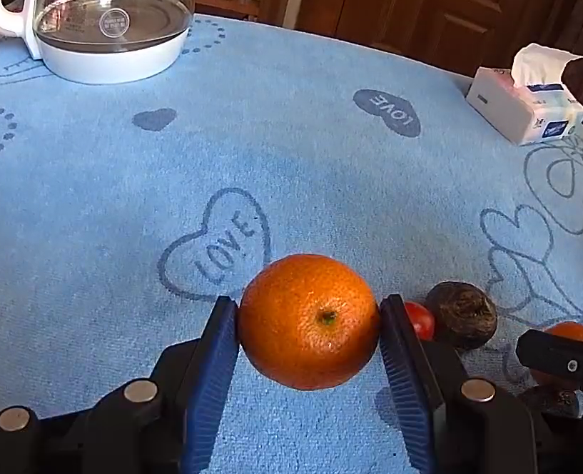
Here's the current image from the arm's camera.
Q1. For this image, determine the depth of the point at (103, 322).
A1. 19.1cm

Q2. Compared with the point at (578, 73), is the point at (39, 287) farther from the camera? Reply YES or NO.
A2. NO

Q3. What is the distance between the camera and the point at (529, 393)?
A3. 19.4cm

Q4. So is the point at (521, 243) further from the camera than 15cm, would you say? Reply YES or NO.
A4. YES

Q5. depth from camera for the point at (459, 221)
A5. 29.9cm

